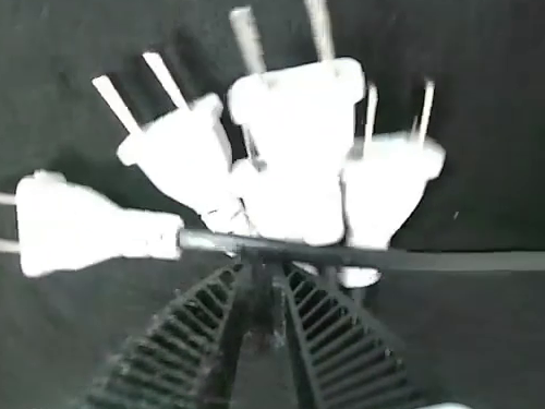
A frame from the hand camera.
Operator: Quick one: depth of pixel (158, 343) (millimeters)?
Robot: 98 millimeters
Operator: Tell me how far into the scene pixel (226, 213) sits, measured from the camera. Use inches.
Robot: 4.8 inches
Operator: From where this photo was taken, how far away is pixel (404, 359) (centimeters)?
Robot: 9.2 centimeters
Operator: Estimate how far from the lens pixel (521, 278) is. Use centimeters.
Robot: 12.9 centimeters
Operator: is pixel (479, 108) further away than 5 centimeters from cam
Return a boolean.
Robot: true
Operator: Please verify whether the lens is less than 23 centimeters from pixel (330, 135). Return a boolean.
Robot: true
